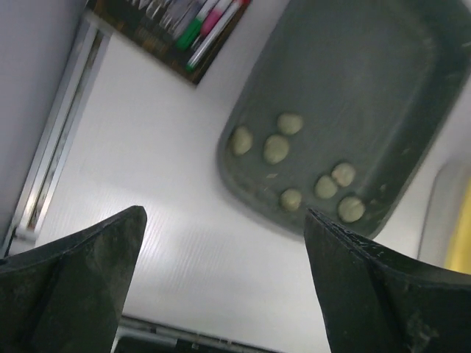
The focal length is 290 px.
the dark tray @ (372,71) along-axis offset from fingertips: 30cm
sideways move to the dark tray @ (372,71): 19cm right
